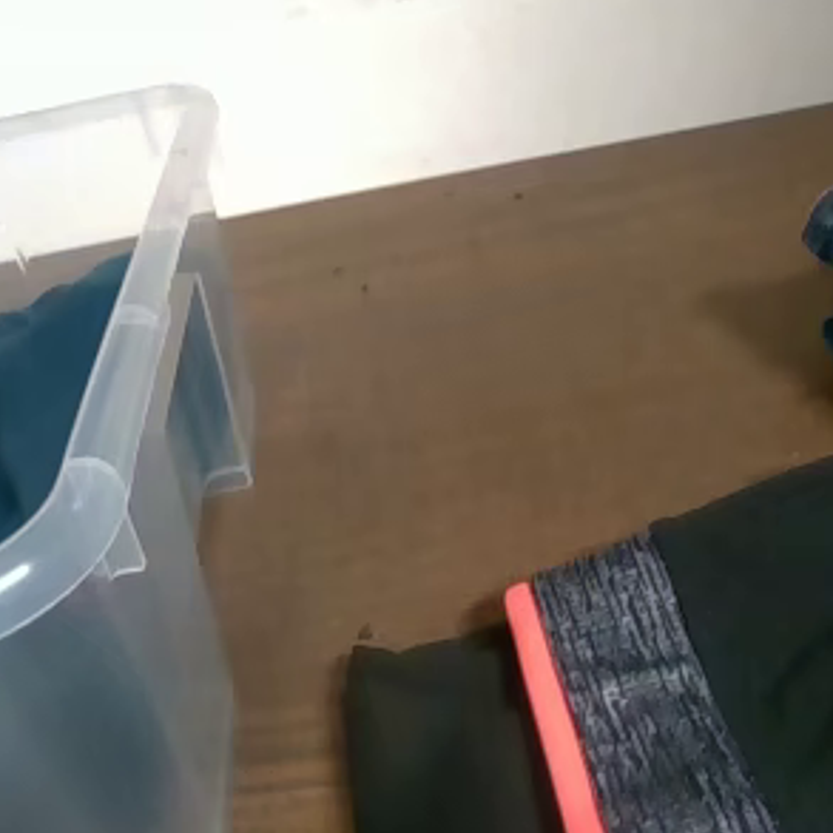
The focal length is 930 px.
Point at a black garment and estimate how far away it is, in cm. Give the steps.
Pixel: (456, 817)
Edges: (355, 793), (543, 766)
Apparent span = sqrt((543 - 355)^2 + (793 - 766)^2) = 190 px
Actual span: about 4.8 cm
Depth = focal length * actual span / apparent span = 930 * 4.8 / 190 = 23.5 cm
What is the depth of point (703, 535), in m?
0.255
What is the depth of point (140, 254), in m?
0.234
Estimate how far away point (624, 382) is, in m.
0.388
